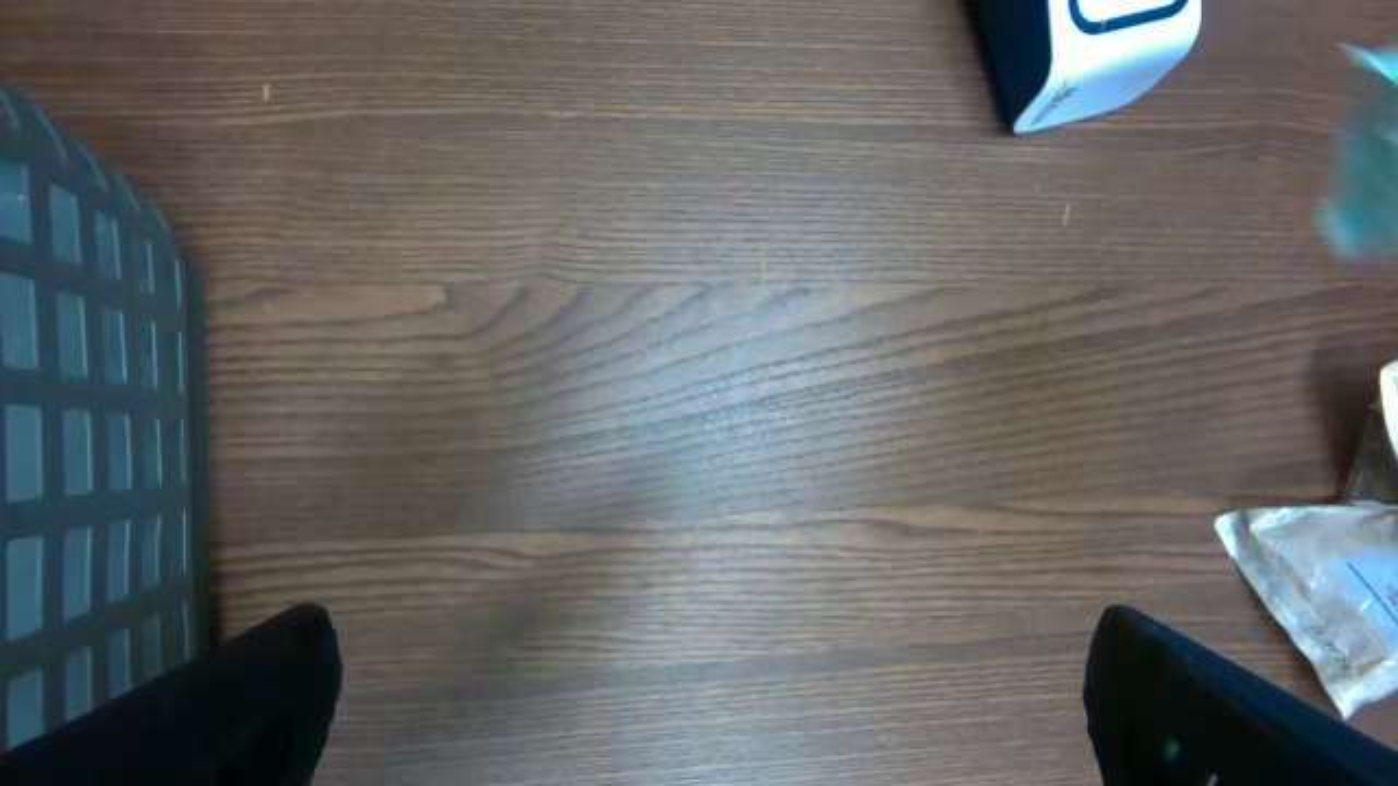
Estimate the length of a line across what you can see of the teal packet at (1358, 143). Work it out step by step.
True size ≈ 13.6 cm
Endpoints: (1358, 49), (1358, 258)
Size in pixels = 258 − 49 = 209 px
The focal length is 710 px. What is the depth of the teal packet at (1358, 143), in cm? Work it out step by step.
Distance from the camera = focal length × true size ÷ size in pixels = 710 × 13.6 ÷ 209 = 46.2 cm
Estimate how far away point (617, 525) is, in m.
0.35
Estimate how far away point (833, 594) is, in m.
0.37
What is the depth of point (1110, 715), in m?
0.09
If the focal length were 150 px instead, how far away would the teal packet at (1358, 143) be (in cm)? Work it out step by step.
Distance from the camera = focal length × true size ÷ size in pixels = 150 × 13.6 ÷ 209 = 9.8 cm
